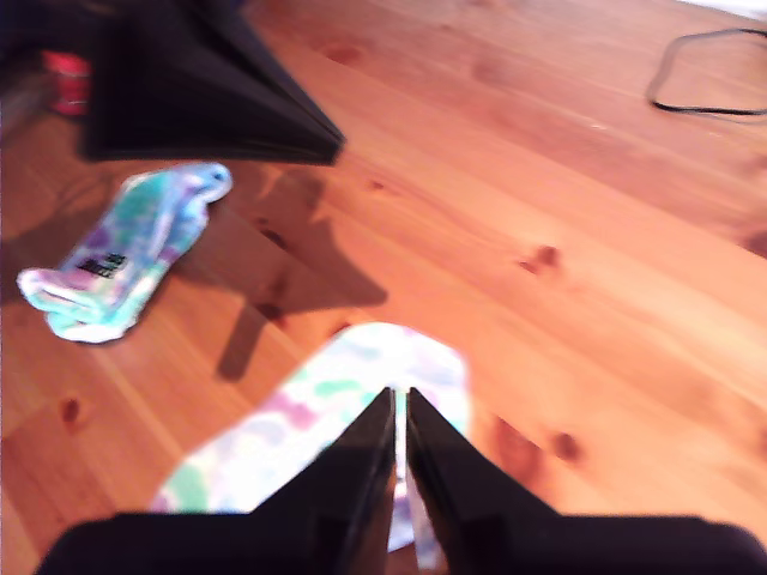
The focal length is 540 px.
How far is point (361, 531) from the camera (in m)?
0.081
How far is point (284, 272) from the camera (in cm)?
40.1
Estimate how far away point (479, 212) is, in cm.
40.1
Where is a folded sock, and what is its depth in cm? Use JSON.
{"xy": [126, 253], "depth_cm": 41.9}
